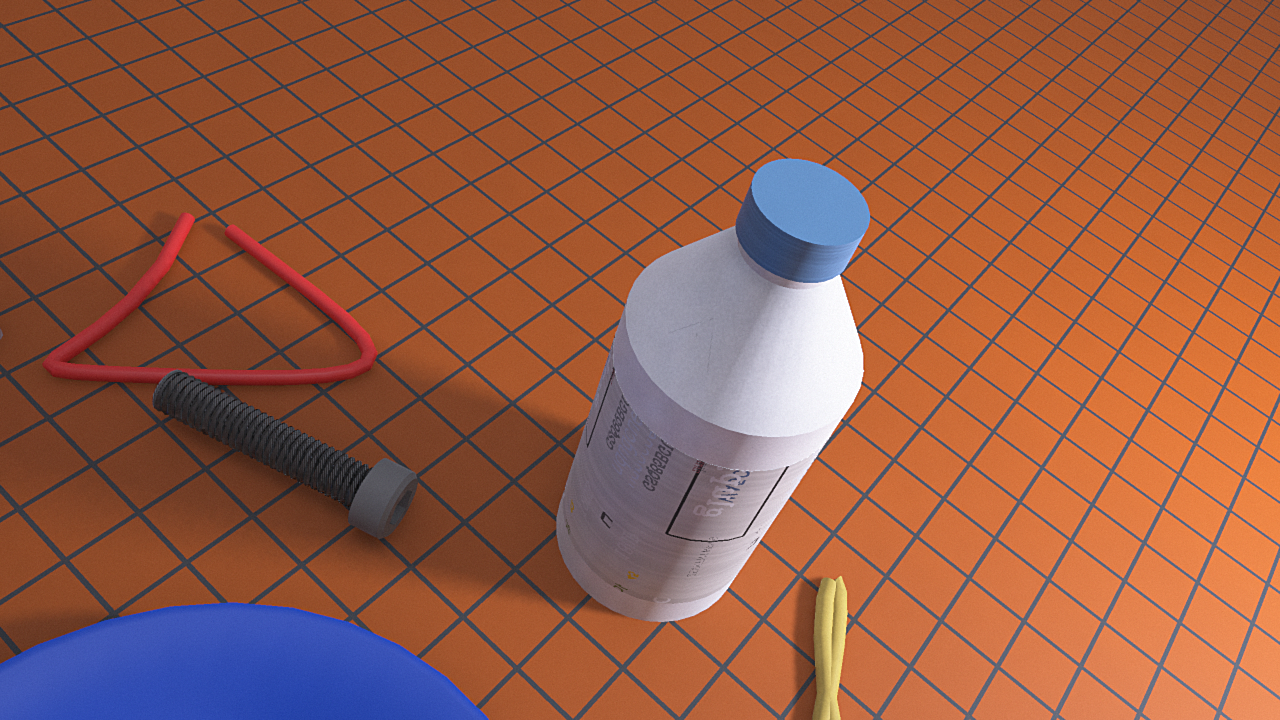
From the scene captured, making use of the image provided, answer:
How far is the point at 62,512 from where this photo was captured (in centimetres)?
32.0

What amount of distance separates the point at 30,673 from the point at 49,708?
1.1 centimetres

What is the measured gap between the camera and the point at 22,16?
458 mm

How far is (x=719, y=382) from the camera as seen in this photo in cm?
25.2

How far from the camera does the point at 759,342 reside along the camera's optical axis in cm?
24.8

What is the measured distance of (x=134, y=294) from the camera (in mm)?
371

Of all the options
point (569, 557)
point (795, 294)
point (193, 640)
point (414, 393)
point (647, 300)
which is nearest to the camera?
point (795, 294)

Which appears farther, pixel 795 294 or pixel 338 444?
pixel 338 444

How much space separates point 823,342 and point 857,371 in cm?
2.4

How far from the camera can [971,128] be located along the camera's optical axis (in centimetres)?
58.4

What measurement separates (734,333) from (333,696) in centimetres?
16.0

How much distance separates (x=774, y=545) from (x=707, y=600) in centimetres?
4.4

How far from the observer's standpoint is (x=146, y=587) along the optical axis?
31.1 cm

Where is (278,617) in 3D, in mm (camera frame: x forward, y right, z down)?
(294, -107, 76)

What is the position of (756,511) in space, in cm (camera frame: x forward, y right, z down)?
(29.1, 3.4, 4.4)

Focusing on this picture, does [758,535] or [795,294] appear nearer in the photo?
[795,294]

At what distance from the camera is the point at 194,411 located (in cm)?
33.4
